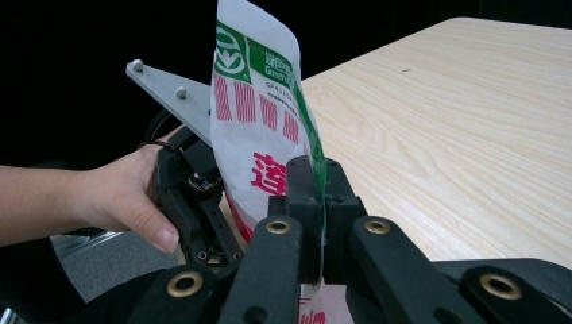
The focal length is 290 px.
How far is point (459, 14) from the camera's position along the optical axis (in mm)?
1294

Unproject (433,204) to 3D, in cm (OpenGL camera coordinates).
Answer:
(12.6, -3.7, -24.9)

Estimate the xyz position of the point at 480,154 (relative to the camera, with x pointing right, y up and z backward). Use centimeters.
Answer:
(18.7, 0.7, -27.8)

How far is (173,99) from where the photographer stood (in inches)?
6.38

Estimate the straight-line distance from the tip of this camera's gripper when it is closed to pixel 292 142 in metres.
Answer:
0.01

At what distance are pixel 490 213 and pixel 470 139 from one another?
0.320 feet

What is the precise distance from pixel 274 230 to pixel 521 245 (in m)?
0.22

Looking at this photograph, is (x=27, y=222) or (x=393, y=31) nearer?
(x=27, y=222)

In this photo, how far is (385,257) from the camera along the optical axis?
0.197 feet

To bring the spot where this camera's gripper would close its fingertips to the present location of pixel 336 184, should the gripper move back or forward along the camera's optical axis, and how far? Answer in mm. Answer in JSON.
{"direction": "back", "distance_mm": 23}

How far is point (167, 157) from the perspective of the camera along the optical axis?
19.9 cm

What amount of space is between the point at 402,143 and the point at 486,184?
0.09m

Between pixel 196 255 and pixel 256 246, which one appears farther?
pixel 196 255

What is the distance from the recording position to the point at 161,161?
19.8cm

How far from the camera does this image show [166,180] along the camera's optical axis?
19.2cm

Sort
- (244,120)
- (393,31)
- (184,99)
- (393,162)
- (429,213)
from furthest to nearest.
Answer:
(393,31) > (393,162) > (429,213) > (184,99) > (244,120)

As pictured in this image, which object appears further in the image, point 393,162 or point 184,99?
point 393,162

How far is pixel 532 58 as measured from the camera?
0.39 metres

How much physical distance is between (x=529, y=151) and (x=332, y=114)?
0.21 meters

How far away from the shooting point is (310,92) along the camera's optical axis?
465mm

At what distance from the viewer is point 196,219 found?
0.645 ft

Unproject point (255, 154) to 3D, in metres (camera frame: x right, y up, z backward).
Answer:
(-0.013, 0.003, -0.125)

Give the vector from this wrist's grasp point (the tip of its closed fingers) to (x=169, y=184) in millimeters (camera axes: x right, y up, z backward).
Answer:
(-85, -8, -79)

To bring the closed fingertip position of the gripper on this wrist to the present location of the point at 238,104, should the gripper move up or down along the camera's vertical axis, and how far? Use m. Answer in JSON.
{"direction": "up", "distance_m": 0.028}

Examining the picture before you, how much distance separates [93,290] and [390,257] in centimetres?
133.3

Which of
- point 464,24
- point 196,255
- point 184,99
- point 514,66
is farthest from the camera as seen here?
point 464,24

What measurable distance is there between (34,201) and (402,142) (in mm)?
349
